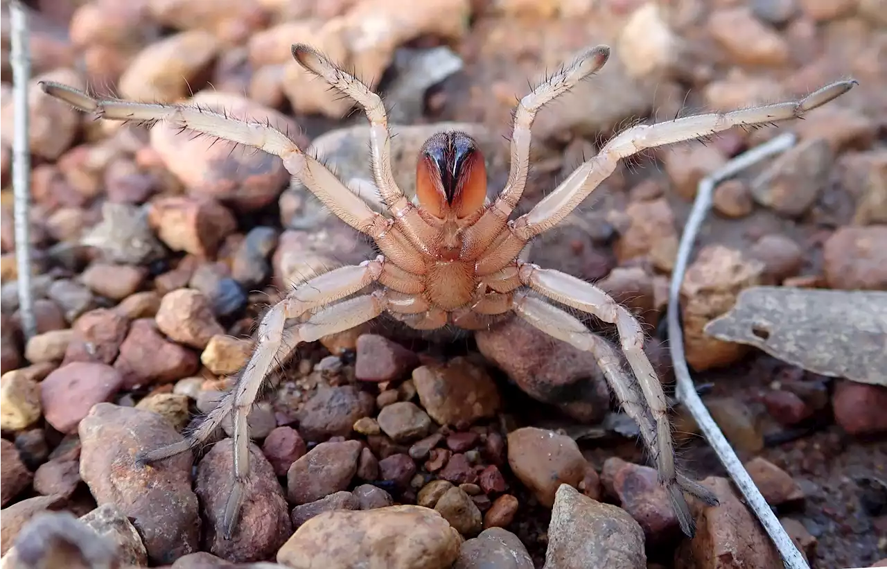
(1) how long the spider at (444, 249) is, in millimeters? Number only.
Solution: 56
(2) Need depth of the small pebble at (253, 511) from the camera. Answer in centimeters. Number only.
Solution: 4.4
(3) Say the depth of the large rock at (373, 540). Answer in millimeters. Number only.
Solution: 39
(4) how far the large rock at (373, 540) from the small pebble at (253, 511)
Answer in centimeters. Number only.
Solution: 0.9
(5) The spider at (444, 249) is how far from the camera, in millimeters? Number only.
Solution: 53
